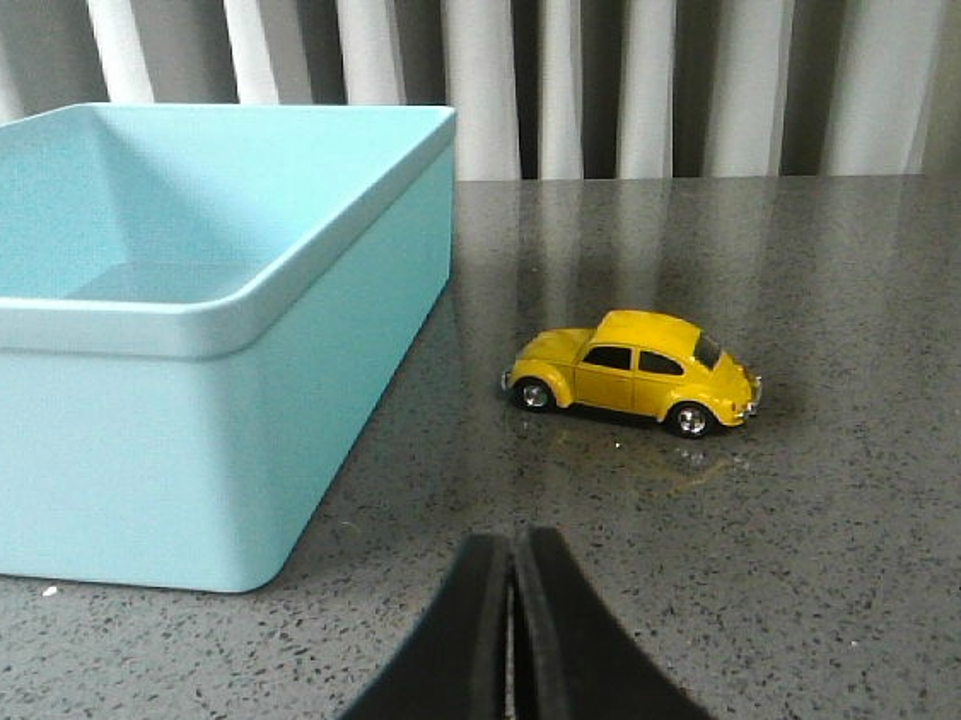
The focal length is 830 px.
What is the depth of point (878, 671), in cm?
23.9
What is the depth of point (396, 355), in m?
0.405
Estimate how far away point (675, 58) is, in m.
0.723
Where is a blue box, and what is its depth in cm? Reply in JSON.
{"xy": [215, 277], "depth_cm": 52.9}
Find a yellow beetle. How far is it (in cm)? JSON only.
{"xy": [640, 362], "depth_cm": 34.8}
